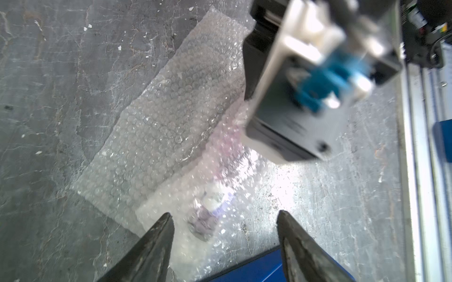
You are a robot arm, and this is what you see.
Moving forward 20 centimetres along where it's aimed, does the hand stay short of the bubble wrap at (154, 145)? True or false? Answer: false
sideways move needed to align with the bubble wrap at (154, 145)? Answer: 0.088 metres left
